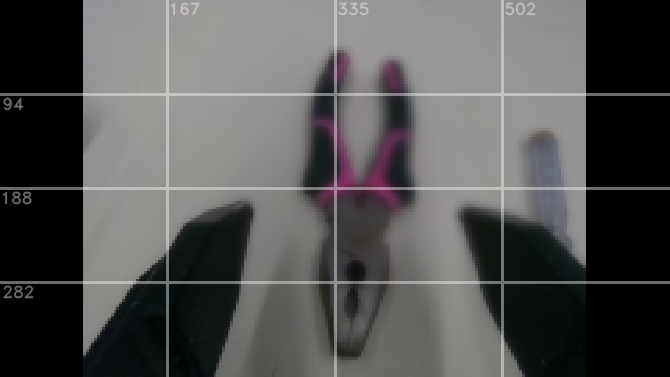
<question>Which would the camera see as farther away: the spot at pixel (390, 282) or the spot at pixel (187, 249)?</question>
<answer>The spot at pixel (390, 282), it's more distant.</answer>
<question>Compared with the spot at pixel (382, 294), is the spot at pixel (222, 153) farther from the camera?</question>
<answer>Yes</answer>
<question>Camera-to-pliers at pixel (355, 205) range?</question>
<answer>The camera is 0.131m from the pliers at pixel (355, 205).</answer>
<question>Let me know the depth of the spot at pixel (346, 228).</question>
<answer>The depth is 0.123m.</answer>
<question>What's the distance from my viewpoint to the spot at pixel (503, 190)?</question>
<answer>0.157m from the camera.</answer>
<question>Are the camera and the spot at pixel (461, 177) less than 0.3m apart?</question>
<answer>Yes</answer>
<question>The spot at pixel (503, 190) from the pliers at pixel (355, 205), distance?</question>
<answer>0.083m</answer>
